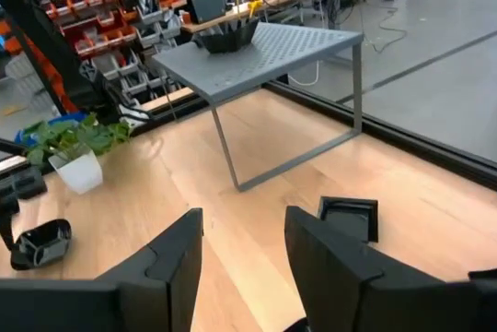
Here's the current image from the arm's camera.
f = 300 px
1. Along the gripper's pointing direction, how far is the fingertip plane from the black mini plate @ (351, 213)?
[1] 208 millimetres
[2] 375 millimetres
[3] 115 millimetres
1
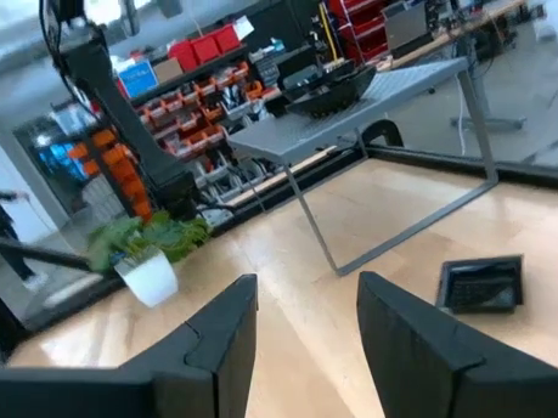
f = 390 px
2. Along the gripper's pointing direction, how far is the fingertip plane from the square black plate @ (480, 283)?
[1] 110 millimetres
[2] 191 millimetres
2
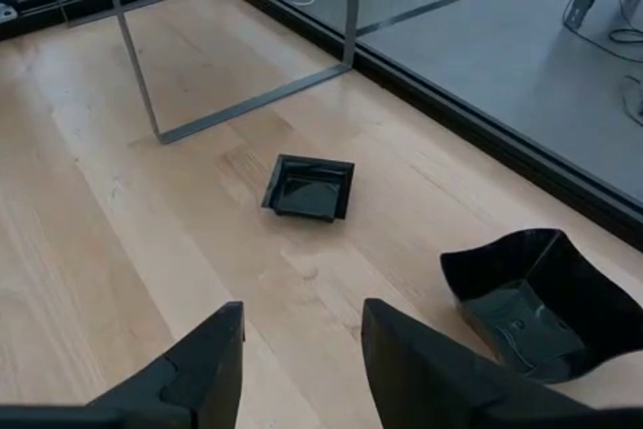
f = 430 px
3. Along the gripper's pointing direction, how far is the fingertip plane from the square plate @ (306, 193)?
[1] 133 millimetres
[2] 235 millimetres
2
